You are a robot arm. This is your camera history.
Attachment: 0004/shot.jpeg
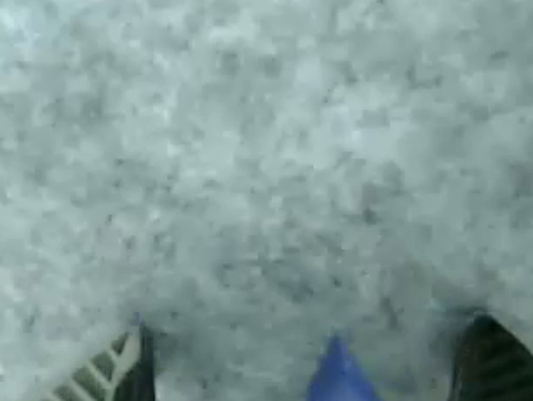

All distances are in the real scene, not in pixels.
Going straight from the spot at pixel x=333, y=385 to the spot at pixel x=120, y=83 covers 5.1 cm.
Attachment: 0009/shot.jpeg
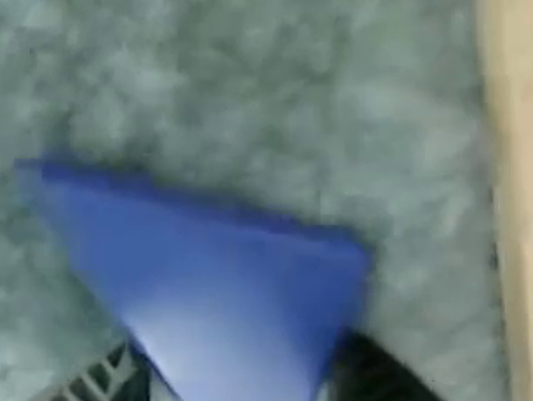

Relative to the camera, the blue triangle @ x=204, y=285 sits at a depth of 10.0 cm.
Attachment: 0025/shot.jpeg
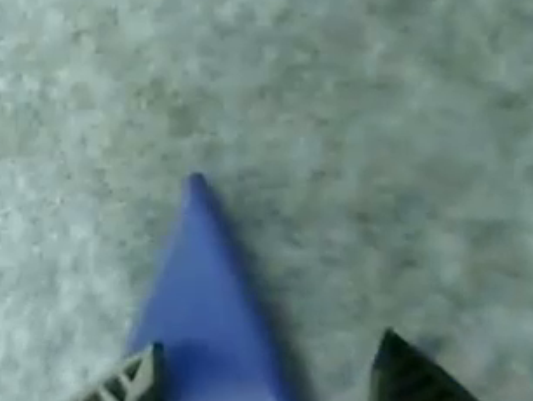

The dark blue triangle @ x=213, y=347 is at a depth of 12.0 cm.
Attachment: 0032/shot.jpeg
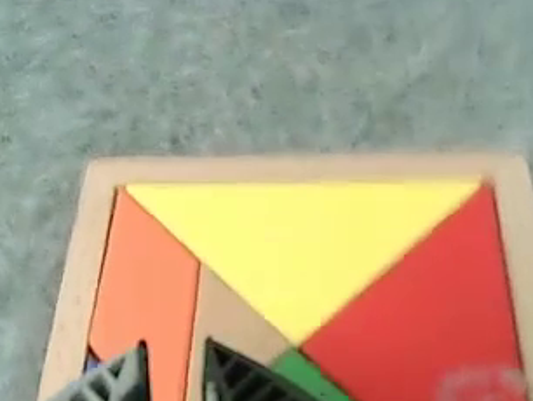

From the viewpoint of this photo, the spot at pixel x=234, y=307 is 19.1 cm away.
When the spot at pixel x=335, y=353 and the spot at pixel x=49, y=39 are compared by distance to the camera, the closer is the spot at pixel x=335, y=353.
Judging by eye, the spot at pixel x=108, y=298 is 19.5 cm from the camera.
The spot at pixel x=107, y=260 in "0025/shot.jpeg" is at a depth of 12.9 cm.
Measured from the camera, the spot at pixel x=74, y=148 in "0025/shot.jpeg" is 12.7 cm away.
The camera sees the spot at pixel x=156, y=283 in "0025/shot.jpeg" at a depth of 12.2 cm.
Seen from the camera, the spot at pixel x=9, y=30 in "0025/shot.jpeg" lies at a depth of 12.4 cm.
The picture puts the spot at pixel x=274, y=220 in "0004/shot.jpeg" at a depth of 10.2 cm.
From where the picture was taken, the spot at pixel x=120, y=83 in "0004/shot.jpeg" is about 9.4 cm away.
